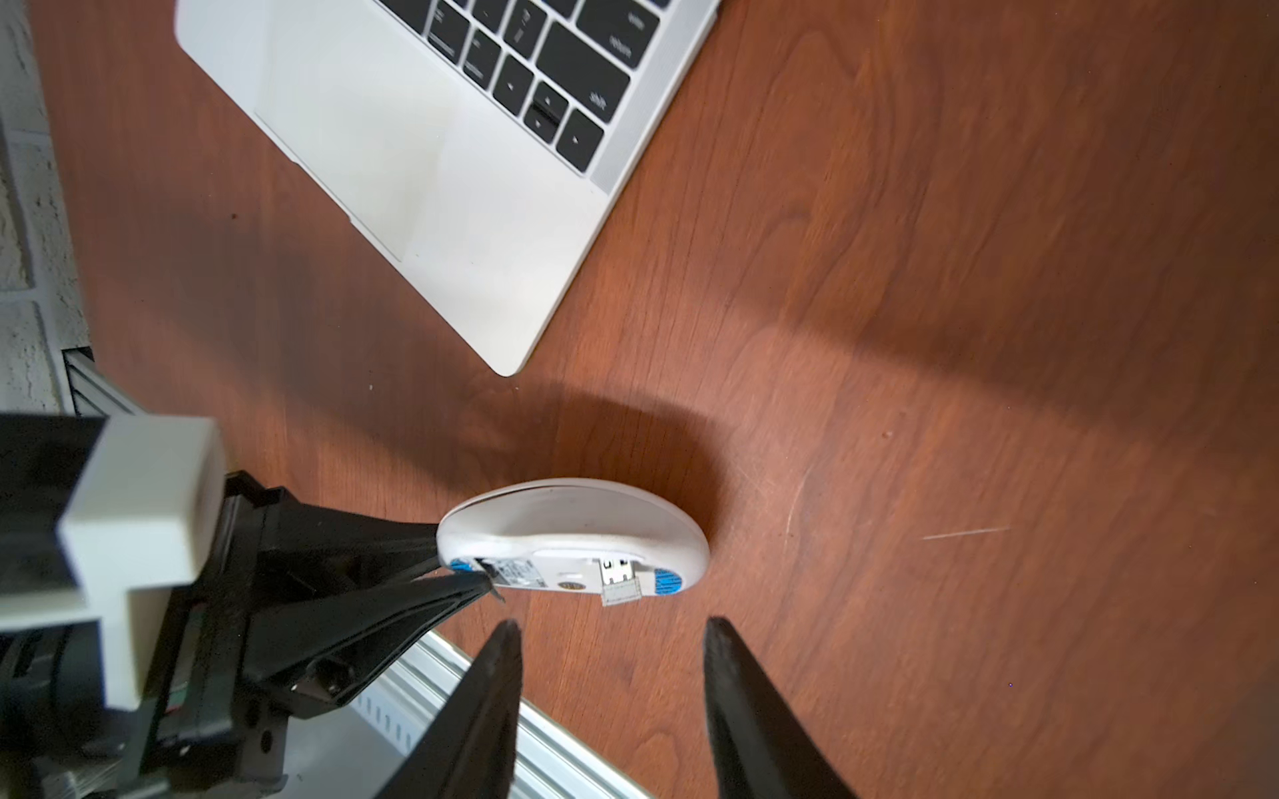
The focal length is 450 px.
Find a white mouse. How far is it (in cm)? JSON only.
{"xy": [570, 534], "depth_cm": 16.7}
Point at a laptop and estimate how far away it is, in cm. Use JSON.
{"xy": [468, 120], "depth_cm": 19.9}
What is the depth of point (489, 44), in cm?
18.5
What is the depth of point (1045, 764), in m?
0.159
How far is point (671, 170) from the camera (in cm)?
17.1
